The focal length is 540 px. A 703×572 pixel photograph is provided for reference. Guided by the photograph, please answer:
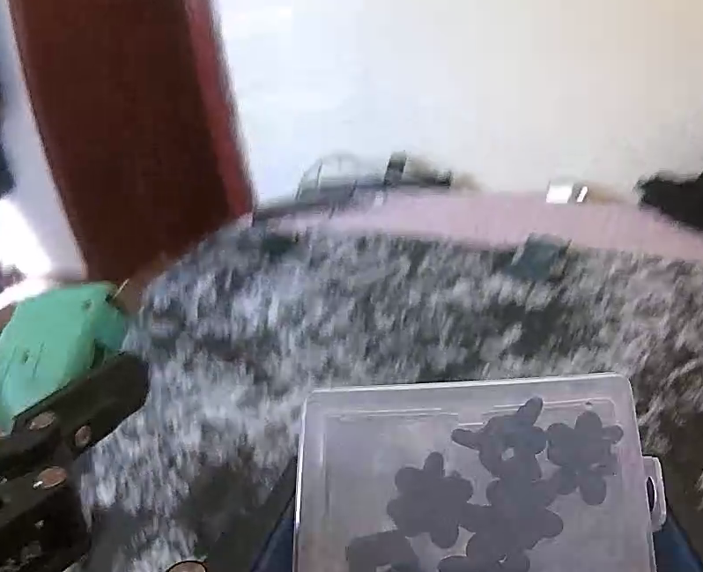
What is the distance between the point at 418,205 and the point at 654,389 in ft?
1.622

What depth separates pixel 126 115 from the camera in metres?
1.680

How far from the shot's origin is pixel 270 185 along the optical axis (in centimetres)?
116.7

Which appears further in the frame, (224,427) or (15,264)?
(15,264)

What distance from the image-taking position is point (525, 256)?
0.606m

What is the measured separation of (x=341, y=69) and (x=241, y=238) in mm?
358

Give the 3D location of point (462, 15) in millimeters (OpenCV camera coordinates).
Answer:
(153, -427, 766)

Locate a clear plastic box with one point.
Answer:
(473,505)

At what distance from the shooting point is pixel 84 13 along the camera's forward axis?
147.8 cm

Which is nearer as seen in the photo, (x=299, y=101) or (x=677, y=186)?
(x=677, y=186)

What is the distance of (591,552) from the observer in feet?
0.288

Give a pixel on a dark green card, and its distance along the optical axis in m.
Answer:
(539, 260), 0.593 m

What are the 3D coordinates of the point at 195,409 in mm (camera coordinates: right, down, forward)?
(-156, 115, 507)

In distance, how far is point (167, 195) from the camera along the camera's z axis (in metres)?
1.795

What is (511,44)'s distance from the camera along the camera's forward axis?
75.1 centimetres

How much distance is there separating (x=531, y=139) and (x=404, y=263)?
338 mm

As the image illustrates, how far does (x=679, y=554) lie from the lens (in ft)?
0.247

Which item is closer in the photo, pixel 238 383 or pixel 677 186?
pixel 238 383

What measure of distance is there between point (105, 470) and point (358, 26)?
0.774m
